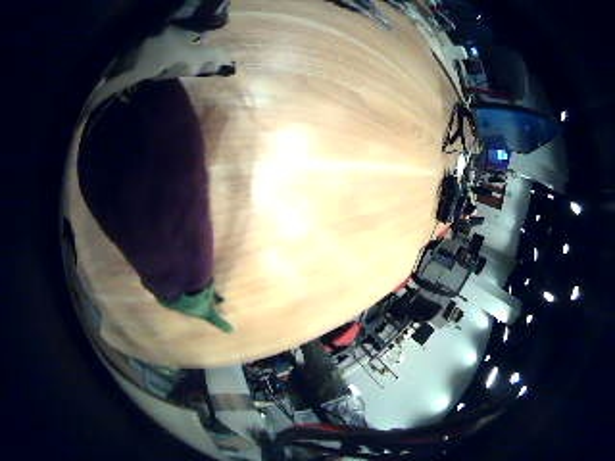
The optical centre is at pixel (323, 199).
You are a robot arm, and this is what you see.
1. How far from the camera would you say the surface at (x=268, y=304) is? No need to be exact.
0.15 m.
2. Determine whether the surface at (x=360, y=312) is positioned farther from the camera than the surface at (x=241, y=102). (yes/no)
Yes.
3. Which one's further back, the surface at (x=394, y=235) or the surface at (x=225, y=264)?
The surface at (x=394, y=235).
